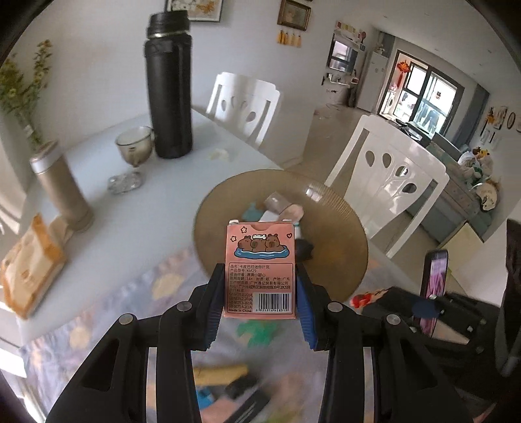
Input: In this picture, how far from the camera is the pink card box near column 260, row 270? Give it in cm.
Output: 10.7 cm
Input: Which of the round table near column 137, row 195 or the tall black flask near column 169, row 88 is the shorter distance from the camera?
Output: The tall black flask
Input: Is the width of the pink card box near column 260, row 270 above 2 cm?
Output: Yes
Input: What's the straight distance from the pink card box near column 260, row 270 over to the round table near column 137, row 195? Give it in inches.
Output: 15.6 in
